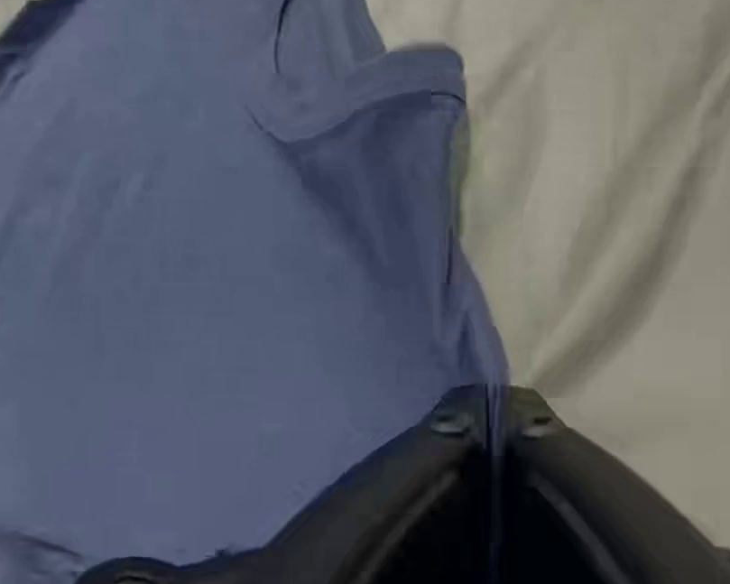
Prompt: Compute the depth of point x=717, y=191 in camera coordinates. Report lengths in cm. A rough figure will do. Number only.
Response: 11

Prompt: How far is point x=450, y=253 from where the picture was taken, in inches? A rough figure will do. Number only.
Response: 6

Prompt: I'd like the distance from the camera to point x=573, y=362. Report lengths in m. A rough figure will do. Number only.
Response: 0.12

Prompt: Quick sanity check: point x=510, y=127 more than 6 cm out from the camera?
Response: Yep.

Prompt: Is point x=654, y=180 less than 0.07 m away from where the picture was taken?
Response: Nope.

